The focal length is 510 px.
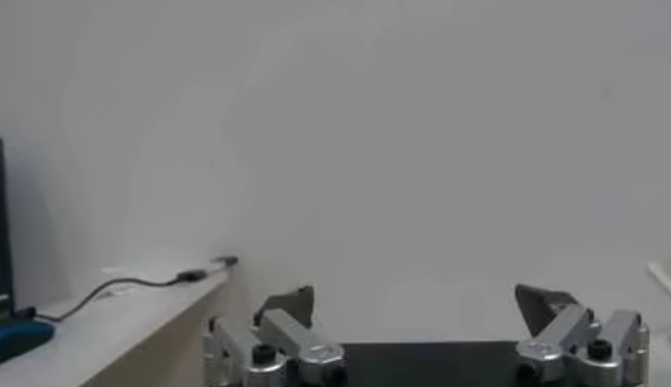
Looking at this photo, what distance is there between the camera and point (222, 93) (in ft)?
2.364

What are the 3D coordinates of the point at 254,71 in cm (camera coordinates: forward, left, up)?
(70.6, 10.9, 16.8)

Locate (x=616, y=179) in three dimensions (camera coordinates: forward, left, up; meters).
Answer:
(0.620, -0.365, 0.018)

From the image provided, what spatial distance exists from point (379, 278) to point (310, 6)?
1.248 feet

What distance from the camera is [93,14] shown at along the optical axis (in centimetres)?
74.8

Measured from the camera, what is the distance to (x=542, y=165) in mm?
638

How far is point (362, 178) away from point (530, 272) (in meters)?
0.260

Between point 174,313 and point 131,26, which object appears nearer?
point 174,313

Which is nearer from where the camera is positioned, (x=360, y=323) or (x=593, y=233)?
(x=593, y=233)

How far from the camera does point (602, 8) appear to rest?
0.595 metres

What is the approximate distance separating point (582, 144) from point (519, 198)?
0.107m

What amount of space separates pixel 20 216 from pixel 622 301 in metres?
0.882

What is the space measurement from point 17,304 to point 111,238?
0.189 meters

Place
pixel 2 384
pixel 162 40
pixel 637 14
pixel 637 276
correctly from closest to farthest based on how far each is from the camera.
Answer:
pixel 2 384 < pixel 637 14 < pixel 637 276 < pixel 162 40

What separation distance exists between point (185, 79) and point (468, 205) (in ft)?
1.415

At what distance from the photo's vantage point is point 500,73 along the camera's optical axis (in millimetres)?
634

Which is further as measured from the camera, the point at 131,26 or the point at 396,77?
the point at 131,26

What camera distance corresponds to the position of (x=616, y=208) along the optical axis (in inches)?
24.59

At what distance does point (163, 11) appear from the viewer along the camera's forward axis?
2.372ft

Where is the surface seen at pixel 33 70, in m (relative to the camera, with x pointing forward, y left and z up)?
(0.781, 0.440, 0.181)

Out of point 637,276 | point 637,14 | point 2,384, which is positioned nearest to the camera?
point 2,384

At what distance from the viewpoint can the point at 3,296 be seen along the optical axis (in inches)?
30.53

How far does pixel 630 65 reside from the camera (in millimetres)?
596
